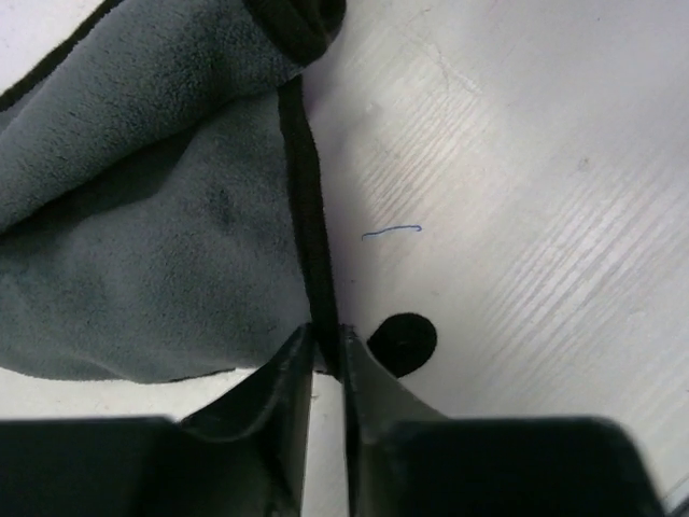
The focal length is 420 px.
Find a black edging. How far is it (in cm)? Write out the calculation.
Position in the image: (299, 148)
Edge pixels: (294, 229), (325, 225)
Span in the image = sqrt((325 - 294)^2 + (229 - 225)^2) = 31 px
True span ≈ 1.0 cm
Depth = focal length * true span / span in the image = 420 * 1.0 / 31 = 13.5 cm
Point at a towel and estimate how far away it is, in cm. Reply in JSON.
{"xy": [162, 204], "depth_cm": 14.2}
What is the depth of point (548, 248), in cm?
15.3
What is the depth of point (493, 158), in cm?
15.7
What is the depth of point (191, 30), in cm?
11.4
